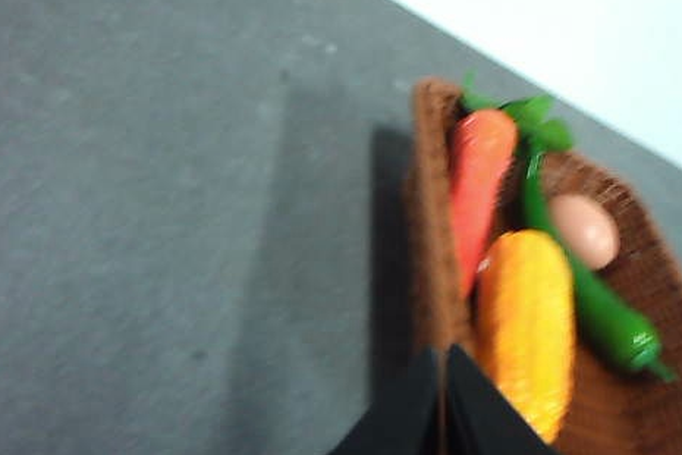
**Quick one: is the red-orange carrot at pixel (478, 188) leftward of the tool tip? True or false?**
False

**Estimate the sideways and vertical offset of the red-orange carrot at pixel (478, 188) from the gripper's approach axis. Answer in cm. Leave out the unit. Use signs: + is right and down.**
2.0, 5.7

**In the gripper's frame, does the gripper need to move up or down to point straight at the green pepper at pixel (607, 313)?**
down

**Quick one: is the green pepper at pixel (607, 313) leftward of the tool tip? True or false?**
False

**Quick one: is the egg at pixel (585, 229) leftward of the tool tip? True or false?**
False

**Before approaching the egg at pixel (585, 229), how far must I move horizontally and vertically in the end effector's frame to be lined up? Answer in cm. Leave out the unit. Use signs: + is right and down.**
9.6, 10.3

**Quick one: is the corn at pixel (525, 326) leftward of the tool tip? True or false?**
False

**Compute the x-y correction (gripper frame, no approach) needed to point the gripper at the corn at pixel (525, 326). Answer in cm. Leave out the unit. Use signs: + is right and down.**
3.7, 8.6

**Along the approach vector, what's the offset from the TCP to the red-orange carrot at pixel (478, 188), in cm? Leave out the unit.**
26.2

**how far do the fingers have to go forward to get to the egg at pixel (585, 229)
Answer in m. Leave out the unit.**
0.308

